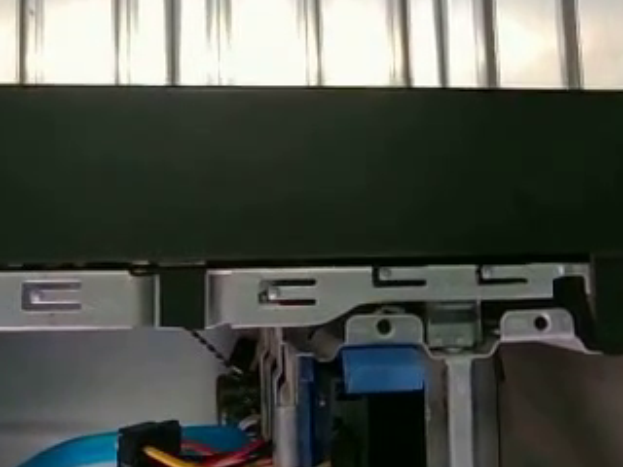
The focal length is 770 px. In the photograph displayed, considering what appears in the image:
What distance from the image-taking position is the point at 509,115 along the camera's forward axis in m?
0.16

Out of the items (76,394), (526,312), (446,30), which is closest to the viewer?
(526,312)

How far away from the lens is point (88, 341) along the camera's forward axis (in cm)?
31.5

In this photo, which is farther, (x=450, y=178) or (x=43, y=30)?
(x=43, y=30)

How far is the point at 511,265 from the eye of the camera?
0.537ft

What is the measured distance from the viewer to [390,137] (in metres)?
0.16

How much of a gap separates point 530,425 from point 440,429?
4.99 inches

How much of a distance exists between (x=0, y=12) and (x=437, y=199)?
0.24 meters

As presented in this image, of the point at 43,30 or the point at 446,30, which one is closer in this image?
the point at 43,30

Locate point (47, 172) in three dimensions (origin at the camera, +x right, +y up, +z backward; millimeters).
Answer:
(-51, 12, -149)

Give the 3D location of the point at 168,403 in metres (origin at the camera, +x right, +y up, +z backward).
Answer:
(-0.058, -0.069, -0.318)

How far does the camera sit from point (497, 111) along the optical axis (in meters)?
0.16

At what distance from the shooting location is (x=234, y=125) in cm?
15.3

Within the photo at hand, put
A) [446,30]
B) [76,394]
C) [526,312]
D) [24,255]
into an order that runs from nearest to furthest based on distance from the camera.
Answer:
[24,255], [526,312], [76,394], [446,30]

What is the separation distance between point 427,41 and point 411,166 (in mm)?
200

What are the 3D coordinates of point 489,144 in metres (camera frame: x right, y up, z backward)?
(0.037, 0.019, -0.159)

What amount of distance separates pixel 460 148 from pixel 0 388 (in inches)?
9.09

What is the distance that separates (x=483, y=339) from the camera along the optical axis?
0.18m

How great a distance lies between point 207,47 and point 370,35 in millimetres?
72

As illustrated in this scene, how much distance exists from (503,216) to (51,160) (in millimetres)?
91

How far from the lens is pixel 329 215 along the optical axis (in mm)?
155

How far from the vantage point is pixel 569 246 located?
16.1 cm

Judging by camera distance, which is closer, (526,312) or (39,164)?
(39,164)
